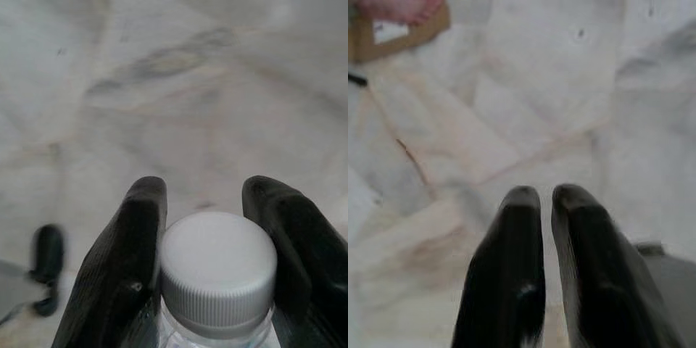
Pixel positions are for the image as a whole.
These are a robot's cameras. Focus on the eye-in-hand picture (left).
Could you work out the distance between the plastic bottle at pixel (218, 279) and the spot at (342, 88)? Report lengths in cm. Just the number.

88.3

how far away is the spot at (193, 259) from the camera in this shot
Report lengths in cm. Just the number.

6.6

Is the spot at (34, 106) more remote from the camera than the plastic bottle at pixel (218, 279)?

yes

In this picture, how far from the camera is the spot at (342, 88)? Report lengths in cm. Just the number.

79.0

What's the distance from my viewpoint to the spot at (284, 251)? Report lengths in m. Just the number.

0.066

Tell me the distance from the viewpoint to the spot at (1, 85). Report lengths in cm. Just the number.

75.3

